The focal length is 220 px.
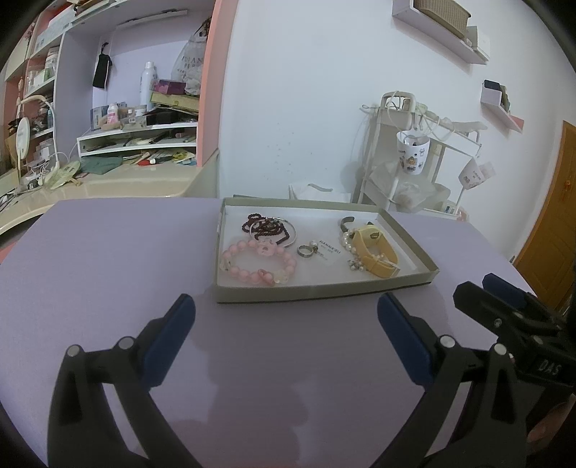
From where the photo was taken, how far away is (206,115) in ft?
1.677

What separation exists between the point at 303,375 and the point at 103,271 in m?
0.255

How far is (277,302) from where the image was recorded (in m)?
0.221

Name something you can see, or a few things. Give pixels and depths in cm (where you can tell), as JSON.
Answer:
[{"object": "cluttered desk", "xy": [107, 179], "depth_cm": 44.6}, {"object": "silver ring", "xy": [305, 251]}, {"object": "grey cuff", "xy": [345, 221], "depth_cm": 37.9}, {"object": "dark red bead bracelet", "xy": [266, 228]}, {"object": "white box", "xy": [317, 190], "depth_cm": 85.7}, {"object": "orange door", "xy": [554, 215]}]

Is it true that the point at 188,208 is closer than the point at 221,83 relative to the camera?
Yes

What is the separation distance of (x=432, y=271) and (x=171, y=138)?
2.483ft

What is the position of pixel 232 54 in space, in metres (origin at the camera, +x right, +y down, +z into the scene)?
(-0.191, -0.634, 0.567)

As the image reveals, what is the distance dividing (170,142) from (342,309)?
0.642m

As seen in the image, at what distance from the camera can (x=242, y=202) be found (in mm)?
355

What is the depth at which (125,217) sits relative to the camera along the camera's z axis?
299 mm

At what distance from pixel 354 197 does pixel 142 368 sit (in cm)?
96.1

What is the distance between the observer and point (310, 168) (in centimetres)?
85.4

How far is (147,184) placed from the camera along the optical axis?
0.442 meters

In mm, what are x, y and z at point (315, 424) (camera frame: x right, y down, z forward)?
(21, 145, 122)

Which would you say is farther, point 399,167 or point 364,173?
point 364,173

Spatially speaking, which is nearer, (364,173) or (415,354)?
(415,354)

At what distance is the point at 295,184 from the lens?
34.87 inches

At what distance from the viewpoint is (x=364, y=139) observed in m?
0.799
